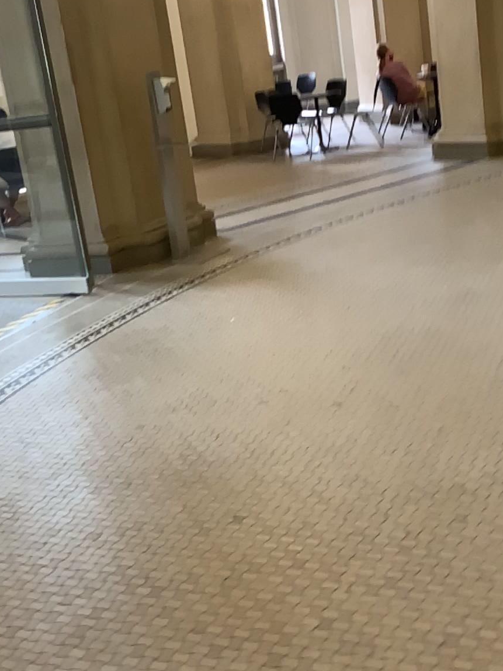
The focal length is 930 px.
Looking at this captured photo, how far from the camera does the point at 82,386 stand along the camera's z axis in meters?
4.31

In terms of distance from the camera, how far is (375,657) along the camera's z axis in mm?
2233

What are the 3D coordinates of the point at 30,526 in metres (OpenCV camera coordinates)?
(-0.72, 0.62, 3.10)

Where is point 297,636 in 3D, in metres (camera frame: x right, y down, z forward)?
(0.11, 0.74, 2.35)

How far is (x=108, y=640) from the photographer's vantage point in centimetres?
245

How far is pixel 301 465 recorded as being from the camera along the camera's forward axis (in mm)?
3236

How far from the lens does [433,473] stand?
9.98ft

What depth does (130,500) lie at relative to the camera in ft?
10.4

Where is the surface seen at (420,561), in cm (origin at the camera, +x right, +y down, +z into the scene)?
(46, 61, 258)

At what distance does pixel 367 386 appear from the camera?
3.82 meters

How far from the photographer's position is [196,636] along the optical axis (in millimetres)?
2412

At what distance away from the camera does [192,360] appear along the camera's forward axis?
4424 millimetres
